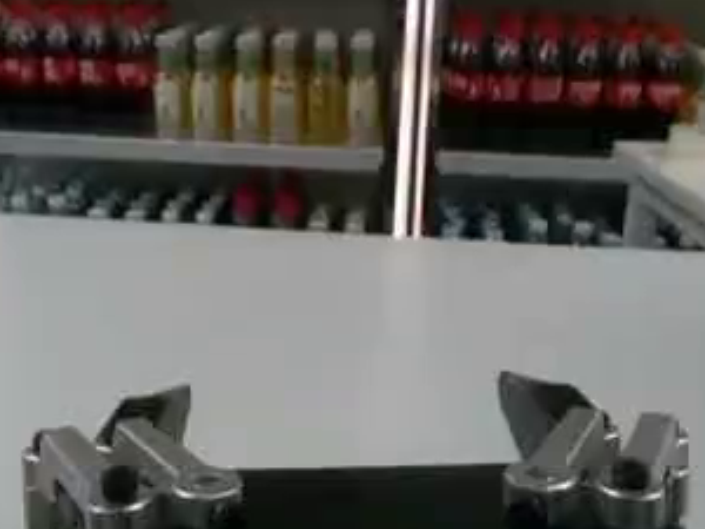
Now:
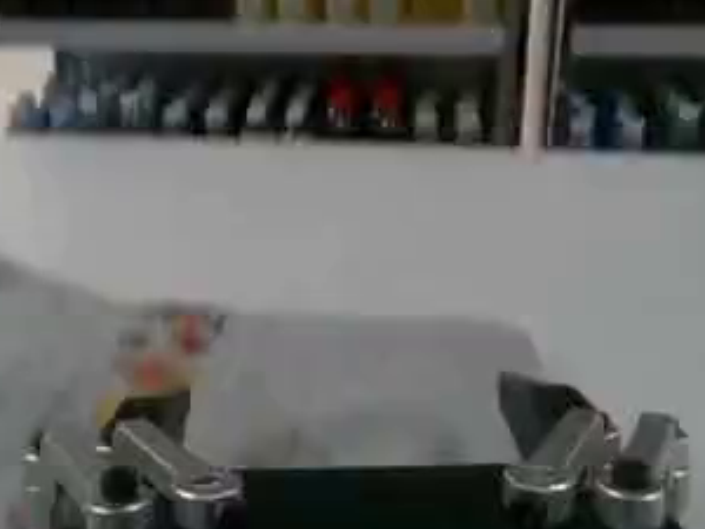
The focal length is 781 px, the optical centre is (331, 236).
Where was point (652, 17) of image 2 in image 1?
[503, 145]
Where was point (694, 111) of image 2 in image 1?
[543, 225]
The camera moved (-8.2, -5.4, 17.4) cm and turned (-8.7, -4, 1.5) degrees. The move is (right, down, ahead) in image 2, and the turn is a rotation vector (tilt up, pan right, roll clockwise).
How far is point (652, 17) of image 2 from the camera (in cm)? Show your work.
In image 1: (503, 145)
Lens distortion: small
Corrected for the turn = (503, 145) rotated by (8.7, 4, -1.5) degrees = (563, 13)
Parallax in x = 563 - 652 = -89 px
Pixels from centre = 563 - 331 = 232 px
Depth = (focal length * move right - pixels from centre * move ahead) / parallax = (781 * (-8.2) - 232 * 17.4) / (-89) = (-6404.2 - 4036.8) / (-89) = -10441 / (-89) = 117.3 cm
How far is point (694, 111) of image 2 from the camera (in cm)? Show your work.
In image 1: (543, 225)
Lens distortion: small
Corrected for the turn = (543, 225) rotated by (8.7, 4, -1.5) degrees = (604, 97)
Parallax in x = 604 - 694 = -90 px
Pixels from centre = 604 - 331 = 273 px
Depth = (focal length * move right - pixels from centre * move ahead) / parallax = (781 * (-8.2) - 273 * 17.4) / (-90) = (-6404.2 - 4750.2) / (-90) = -11154.4 / (-90) = 123.9 cm
